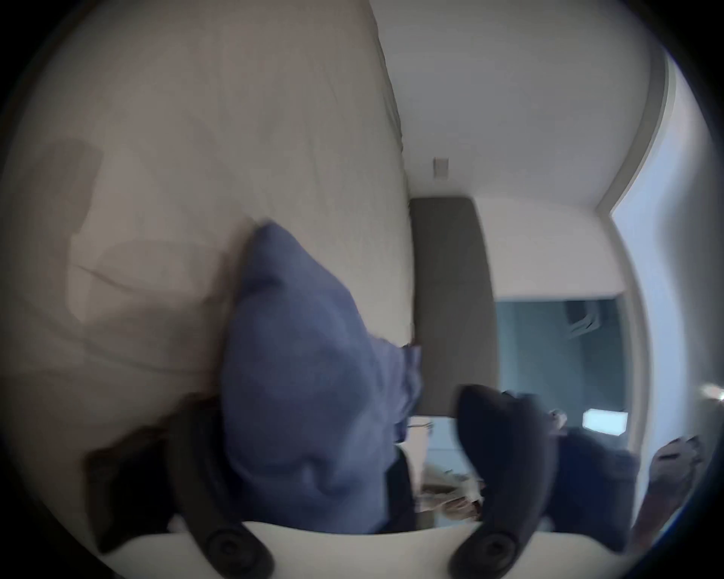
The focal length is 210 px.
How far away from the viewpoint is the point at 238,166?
8.2 centimetres

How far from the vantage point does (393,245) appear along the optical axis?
0.64 meters

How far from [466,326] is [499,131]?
1.21 meters

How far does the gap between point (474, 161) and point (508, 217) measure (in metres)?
0.52

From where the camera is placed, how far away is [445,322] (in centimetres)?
112.1

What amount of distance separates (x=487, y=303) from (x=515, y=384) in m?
3.38

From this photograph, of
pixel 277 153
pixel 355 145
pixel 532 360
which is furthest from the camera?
pixel 532 360

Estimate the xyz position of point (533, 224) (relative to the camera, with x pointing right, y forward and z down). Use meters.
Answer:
(1.330, 1.270, -0.513)

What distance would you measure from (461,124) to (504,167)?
0.47 m

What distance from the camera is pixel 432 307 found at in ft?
3.85

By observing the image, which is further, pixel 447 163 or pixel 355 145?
pixel 447 163

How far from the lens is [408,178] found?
4.543ft

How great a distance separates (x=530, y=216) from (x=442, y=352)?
1.31m

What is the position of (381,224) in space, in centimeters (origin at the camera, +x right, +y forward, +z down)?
(4.4, 46.7, -14.9)

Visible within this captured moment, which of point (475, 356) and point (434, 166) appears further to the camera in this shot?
point (434, 166)

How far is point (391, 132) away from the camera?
0.70 metres

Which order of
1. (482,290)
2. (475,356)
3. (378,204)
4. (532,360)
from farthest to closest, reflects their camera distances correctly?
(532,360) → (482,290) → (475,356) → (378,204)

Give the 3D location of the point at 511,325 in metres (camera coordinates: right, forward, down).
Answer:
(2.941, 3.547, 0.704)

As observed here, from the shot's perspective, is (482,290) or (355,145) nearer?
(355,145)

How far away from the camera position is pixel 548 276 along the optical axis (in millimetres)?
1104

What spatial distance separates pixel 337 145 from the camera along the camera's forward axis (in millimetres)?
199

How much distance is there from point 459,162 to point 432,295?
3.028 feet

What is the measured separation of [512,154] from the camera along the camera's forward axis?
1.00 m
